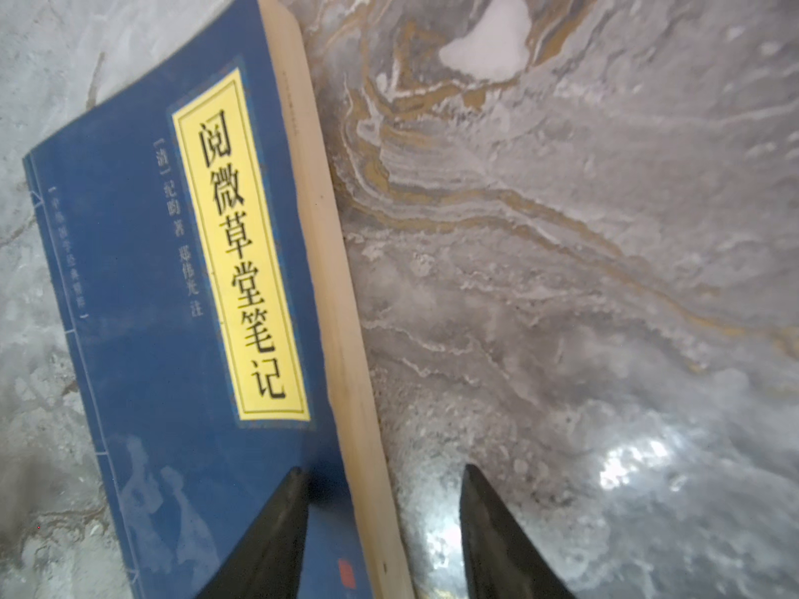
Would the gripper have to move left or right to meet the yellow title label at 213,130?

left

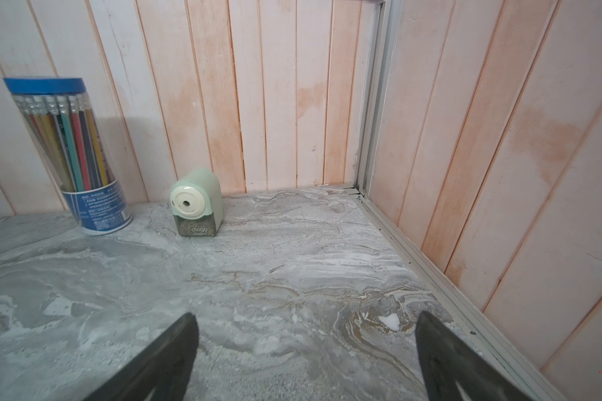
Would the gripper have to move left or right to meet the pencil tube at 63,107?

left

